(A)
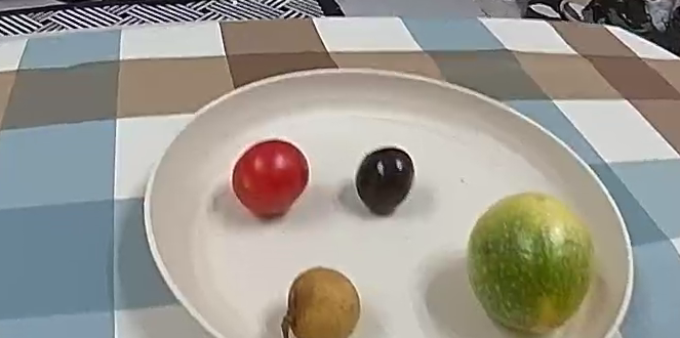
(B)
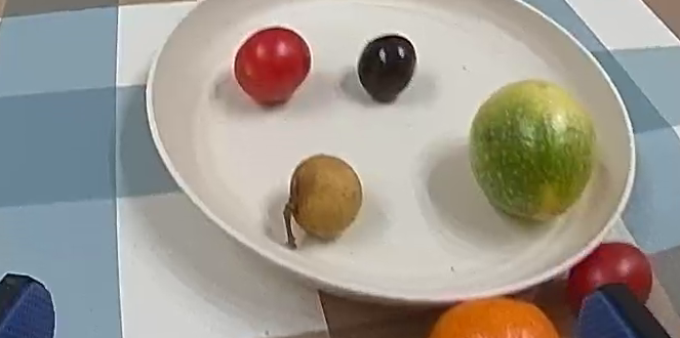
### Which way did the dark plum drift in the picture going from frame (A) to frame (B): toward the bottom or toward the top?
Toward the top

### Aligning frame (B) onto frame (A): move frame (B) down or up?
Down

